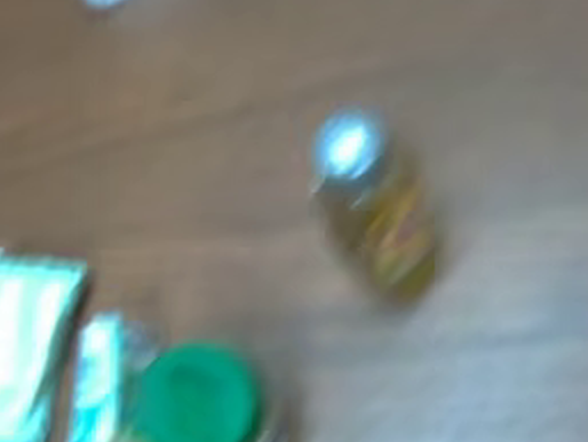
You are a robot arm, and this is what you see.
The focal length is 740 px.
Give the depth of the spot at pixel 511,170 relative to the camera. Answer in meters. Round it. I'd estimate 0.47 m.
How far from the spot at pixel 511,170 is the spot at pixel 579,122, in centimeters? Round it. About 5 cm.
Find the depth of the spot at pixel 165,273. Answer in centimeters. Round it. Roughly 51 cm from the viewpoint.
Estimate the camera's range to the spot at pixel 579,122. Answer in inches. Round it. It's roughly 18 in from the lens.
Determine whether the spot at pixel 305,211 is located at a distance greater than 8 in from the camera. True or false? True
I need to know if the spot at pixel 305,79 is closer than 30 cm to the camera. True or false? False
